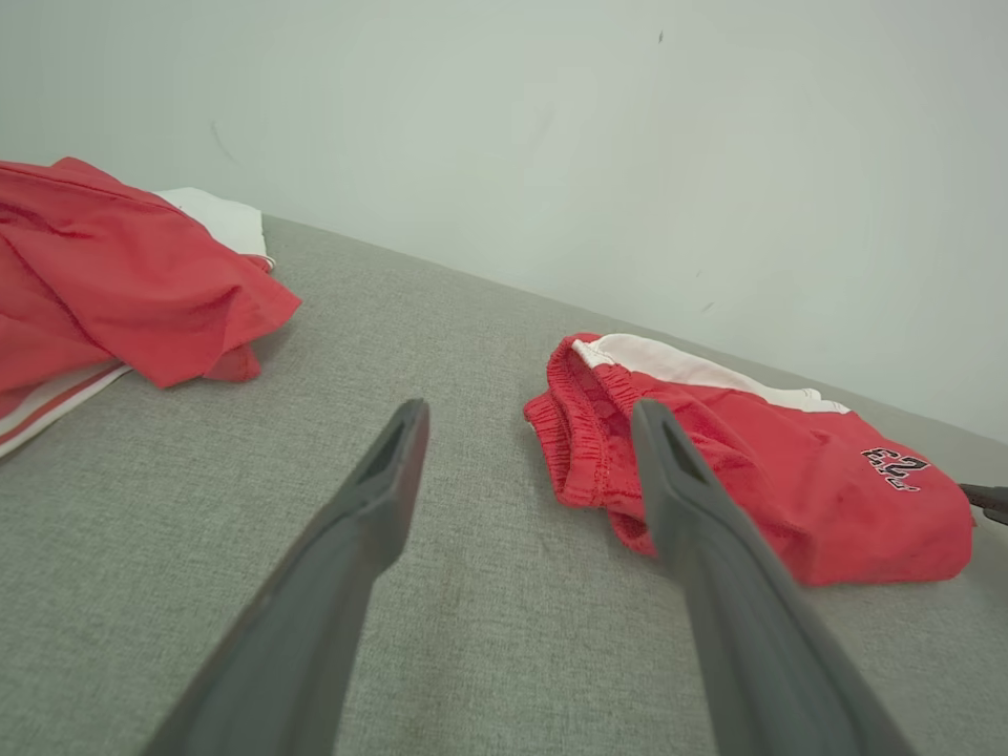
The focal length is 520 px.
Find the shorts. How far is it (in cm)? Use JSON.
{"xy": [528, 411], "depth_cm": 27.2}
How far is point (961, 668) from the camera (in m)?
0.243
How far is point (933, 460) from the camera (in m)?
0.431
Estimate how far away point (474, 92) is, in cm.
50.3
